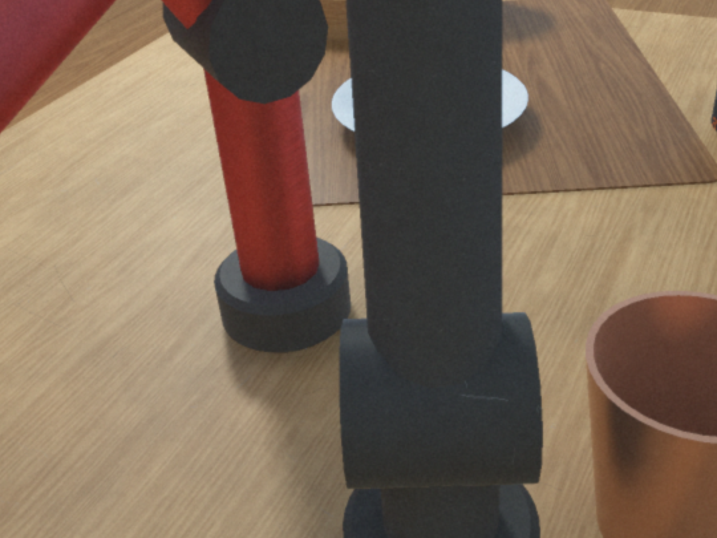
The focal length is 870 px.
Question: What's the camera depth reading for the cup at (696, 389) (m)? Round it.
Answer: Roughly 0.38 m

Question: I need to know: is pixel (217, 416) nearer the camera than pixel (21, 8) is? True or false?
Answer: False

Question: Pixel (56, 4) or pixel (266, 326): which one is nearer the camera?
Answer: Pixel (56, 4)

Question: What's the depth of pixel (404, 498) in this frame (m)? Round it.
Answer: Roughly 0.32 m

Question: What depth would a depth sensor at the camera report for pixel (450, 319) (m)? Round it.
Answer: Roughly 0.28 m

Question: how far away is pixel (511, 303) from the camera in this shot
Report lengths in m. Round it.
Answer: Roughly 0.51 m

